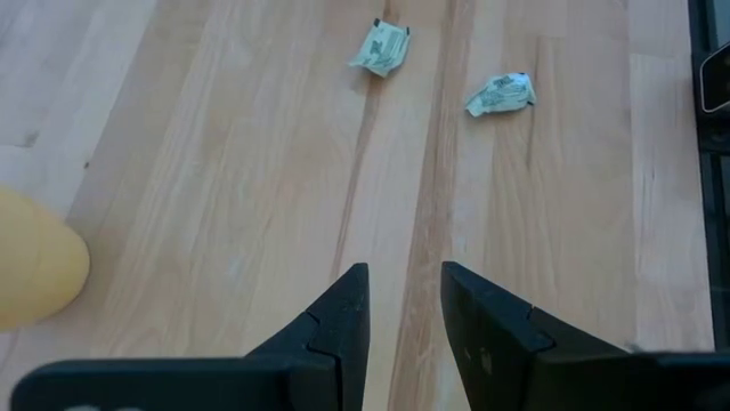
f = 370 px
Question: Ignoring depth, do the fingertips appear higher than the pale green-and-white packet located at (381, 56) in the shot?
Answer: No.

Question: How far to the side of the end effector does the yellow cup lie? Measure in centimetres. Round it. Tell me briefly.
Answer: Something like 18 centimetres to the left.

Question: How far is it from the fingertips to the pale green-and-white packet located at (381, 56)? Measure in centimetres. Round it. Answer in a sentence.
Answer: That's about 21 centimetres.

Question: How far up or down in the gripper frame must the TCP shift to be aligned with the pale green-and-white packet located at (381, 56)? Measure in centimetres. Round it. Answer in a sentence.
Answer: The gripper should go 7 centimetres up.

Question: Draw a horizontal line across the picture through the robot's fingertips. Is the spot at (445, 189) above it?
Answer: Yes.

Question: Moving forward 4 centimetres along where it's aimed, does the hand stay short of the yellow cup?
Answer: Yes

